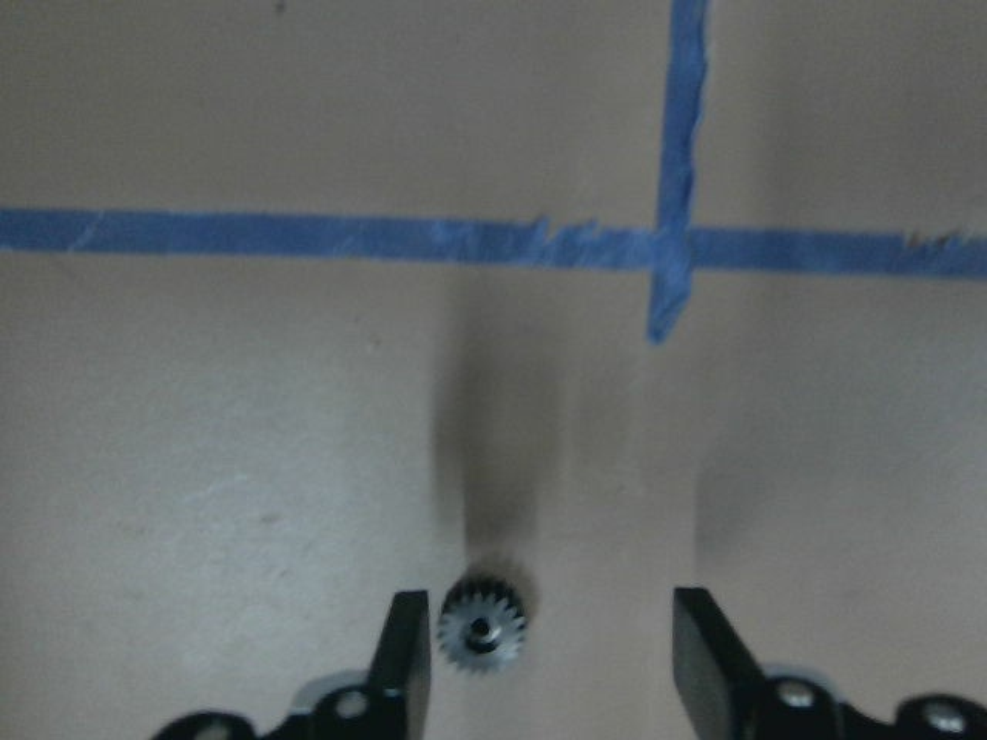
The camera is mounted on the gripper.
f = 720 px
Q: How big is the sideways gap from the hand to the small dark toothed bearing gear, and which way?
A: Should be 1.5 centimeters to the left.
Q: How far does the hand have to reach forward to get level with the small dark toothed bearing gear?
A: Estimated 1.7 centimeters.
